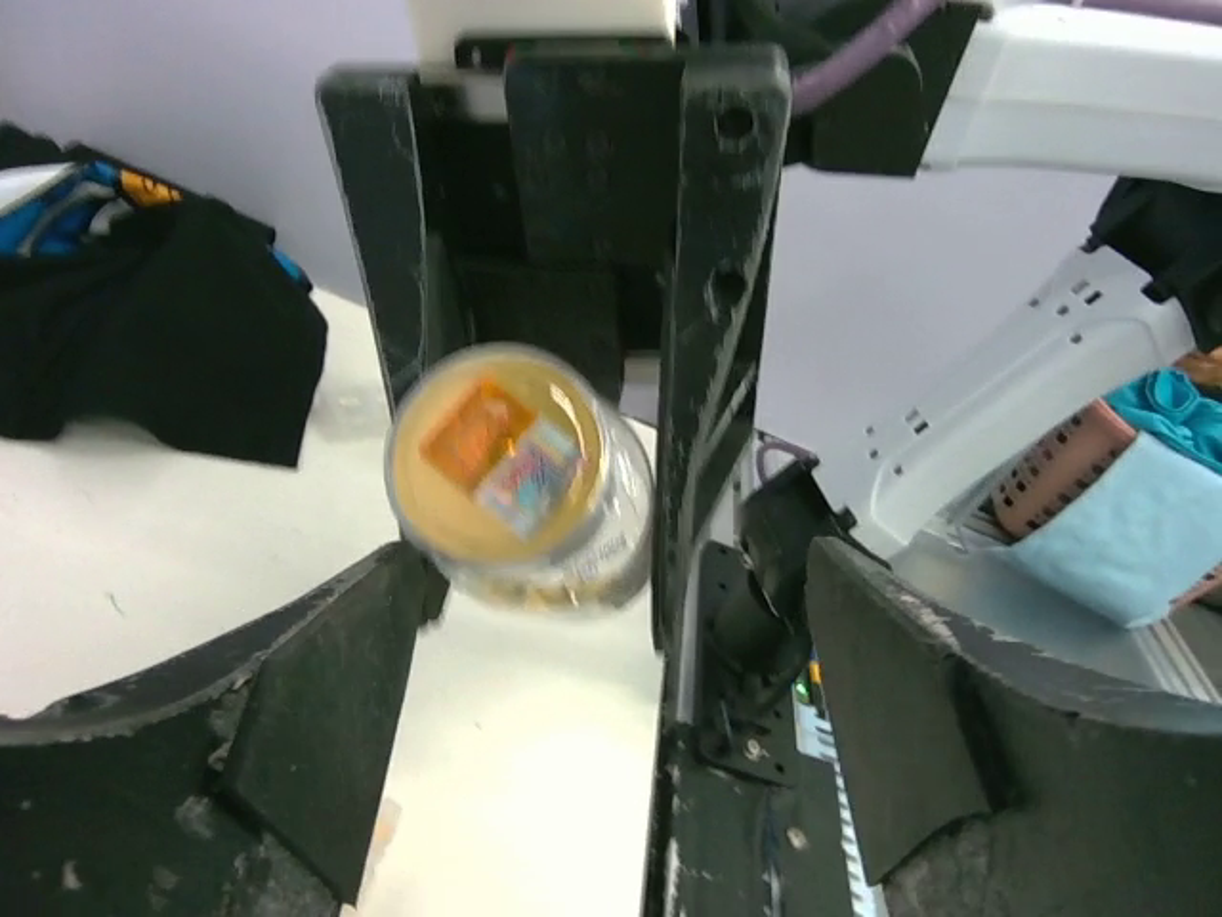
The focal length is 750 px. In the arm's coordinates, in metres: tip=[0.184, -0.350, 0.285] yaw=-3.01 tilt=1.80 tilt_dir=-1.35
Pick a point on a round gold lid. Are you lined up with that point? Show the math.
Round gold lid: at (493, 449)
Spot straight below the gripper: (610, 553)
Gap right in the picture: about -0.028 m
Gap up in the picture: about -0.007 m (measured in the arm's xy plane; from this camera angle, the point appears above the landing spot)
Picture right, in the arm's axes = (cos(yaw), sin(yaw)) = (cos(-3.01), sin(-3.01)) = (-0.991, -0.131)
Picture up, in the arm's axes = (-sin(yaw), cos(yaw)) = (0.131, -0.991)
Move = gap right * picture right + gap up * picture up = -0.028 * (-0.991, -0.131) + (-0.007) * (0.131, -0.991) = (0.027, 0.011) m
Goal = tip + move = (0.184, -0.350) + (0.027, 0.011) = (0.211, -0.339) m
Length of the move = sqrt(0.027^2 + 0.011^2) = 0.029 m
Lined up (within 0.02 m)? 0.029 >= 0.02, so no
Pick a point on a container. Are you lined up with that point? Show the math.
Container: at (520, 478)
Spot straight below the gripper: (610, 553)
Gap right in the picture: about -0.023 m
Gap up in the picture: about -0.011 m (measured in the arm's xy plane; from this camera angle, the point appears above the landing spot)
Picture right, in the arm's axes = (cos(yaw), sin(yaw)) = (cos(-3.01), sin(-3.01)) = (-0.991, -0.131)
Picture up, in the arm's axes = (-sin(yaw), cos(yaw)) = (0.131, -0.991)
Move = gap right * picture right + gap up * picture up = -0.023 * (-0.991, -0.131) + (-0.011) * (0.131, -0.991) = (0.021, 0.014) m
Goal = tip + move = (0.184, -0.350) + (0.021, 0.014) = (0.205, -0.336) m
Length of the move = sqrt(0.021^2 + 0.014^2) = 0.025 m
Lined up (within 0.02 m)? 0.025 >= 0.02, so no
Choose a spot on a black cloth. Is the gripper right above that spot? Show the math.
Black cloth: at (172, 329)
Spot straight below the gripper: (610, 553)
Gap right in the picture: about -0.224 m
Gap up in the picture: about 0.314 m
Picture right, in the arm's axes = (cos(yaw), sin(yaw)) = (cos(-3.01), sin(-3.01)) = (-0.991, -0.131)
Picture up, in the arm's axes = (-sin(yaw), cos(yaw)) = (0.131, -0.991)
Move = gap right * picture right + gap up * picture up = -0.224 * (-0.991, -0.131) + 0.314 * (0.131, -0.991) = (0.263, -0.282) m
Goal = tip + move = (0.184, -0.350) + (0.263, -0.282) = (0.447, -0.632) m
Length of the move = sqrt(0.263^2 + (-0.282)^2) = 0.386 m
Lined up (within 0.02 m)? 0.386 >= 0.02, so no
